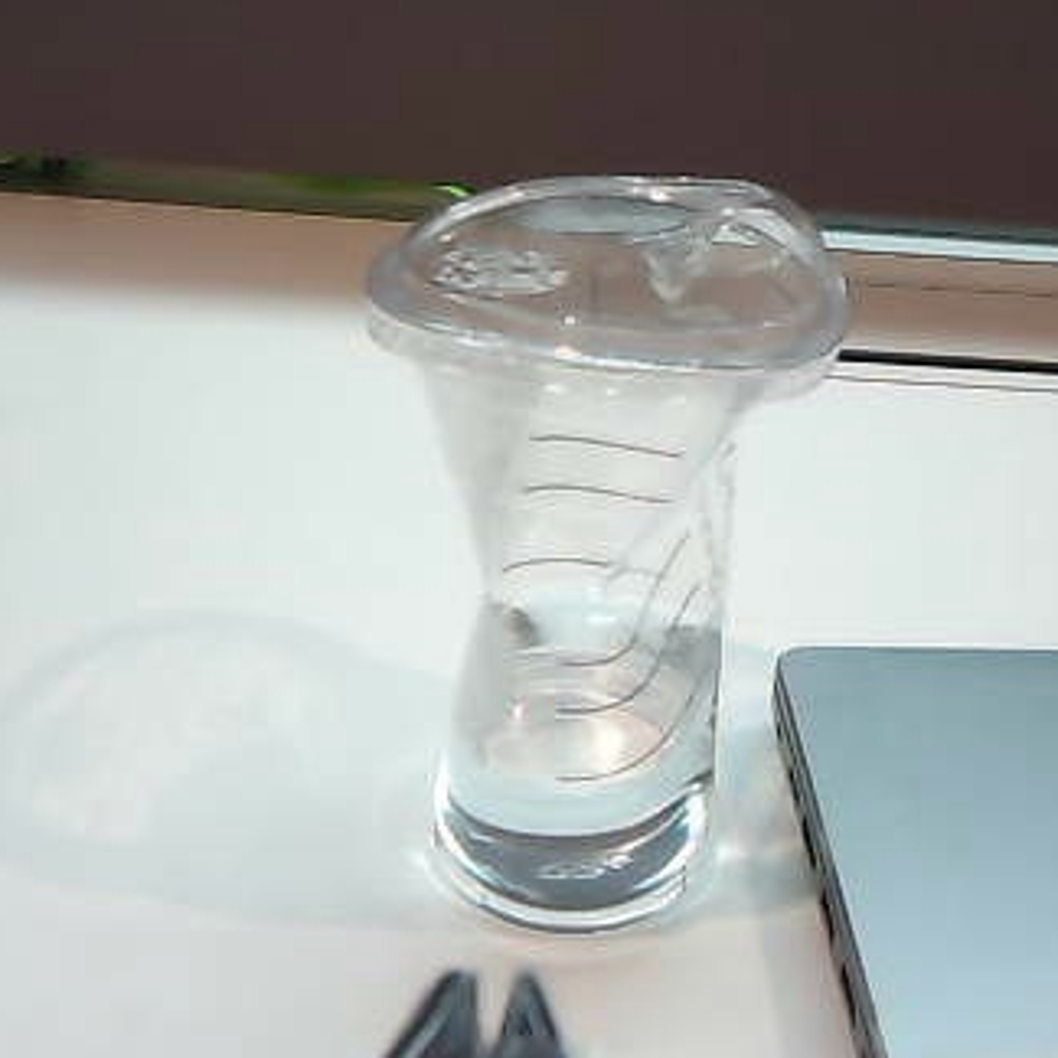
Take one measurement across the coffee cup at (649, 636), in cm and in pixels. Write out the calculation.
Actual span ≈ 16.1 cm
Edges: (592, 177), (681, 893)
Span in pixels = √((681 − 592)² + (893 − 177)²) = 722 px
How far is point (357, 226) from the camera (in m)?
0.71
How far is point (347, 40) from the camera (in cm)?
67.2
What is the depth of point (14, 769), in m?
0.35
